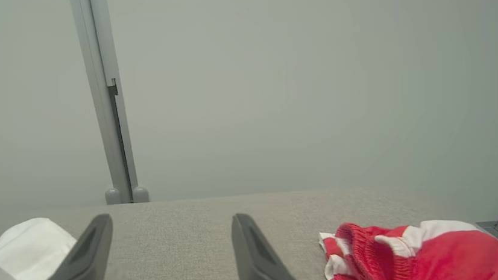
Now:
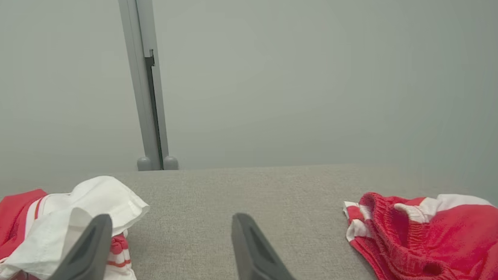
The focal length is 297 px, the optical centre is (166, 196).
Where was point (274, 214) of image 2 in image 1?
hidden
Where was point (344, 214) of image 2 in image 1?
[321, 247]
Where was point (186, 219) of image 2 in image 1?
[145, 261]
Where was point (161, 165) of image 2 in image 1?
[130, 197]
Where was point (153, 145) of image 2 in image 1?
[121, 176]
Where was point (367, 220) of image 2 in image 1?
[346, 255]
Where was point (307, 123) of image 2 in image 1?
[276, 148]
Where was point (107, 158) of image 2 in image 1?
[73, 191]
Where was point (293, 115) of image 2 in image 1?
[262, 140]
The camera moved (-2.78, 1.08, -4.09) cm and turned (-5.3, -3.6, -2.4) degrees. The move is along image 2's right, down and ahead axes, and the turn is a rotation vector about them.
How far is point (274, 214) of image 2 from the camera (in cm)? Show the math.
Same point in image 1: hidden, so can't triangulate
Depth ≈ 34.5 cm
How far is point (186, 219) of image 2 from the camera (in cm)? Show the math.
Same point in image 1: (145, 261)
Lens distortion: small
Corrected for the turn = (145, 261) rotated by (5.3, 3.6, 2.4) degrees = (162, 232)
Disparity in x = 162 - 186 = -24 px
Pixels from centre = 162 - 166 = -4 px
Depth = (focal length · move right - pixels from centre · move ahead) / disparity = (297 · (-2.78) - (-4) · (-4.09)) / (-24) = (-825.66 - 16.36) / (-24) = -842.02 / (-24) = 35.1 cm
